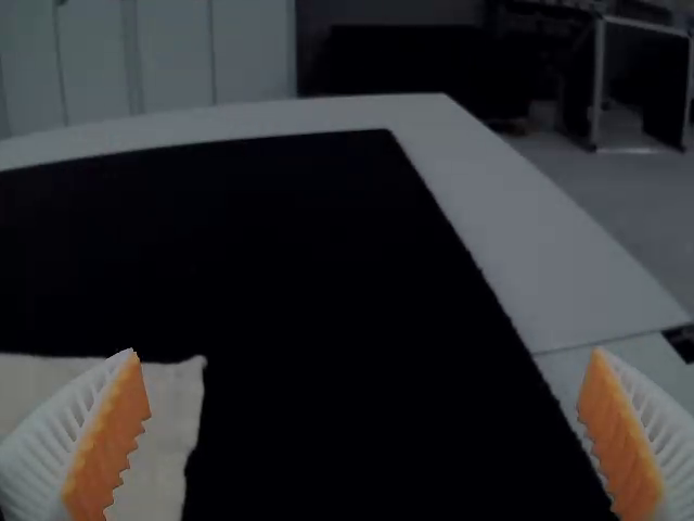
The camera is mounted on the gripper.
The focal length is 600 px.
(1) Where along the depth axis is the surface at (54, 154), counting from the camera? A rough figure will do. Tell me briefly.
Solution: Around 0.9 meters.
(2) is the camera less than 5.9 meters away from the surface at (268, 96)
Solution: yes
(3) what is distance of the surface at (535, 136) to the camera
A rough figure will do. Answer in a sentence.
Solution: I'd estimate 3.3 meters.
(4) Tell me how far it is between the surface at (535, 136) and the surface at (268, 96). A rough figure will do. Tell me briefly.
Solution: Estimated: 1.6 meters.
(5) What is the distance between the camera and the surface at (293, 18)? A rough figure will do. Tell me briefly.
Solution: 3.2 meters.
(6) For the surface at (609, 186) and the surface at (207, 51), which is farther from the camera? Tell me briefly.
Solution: The surface at (207, 51).
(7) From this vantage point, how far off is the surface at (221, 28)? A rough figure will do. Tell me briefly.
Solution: Depth: 3.2 meters.
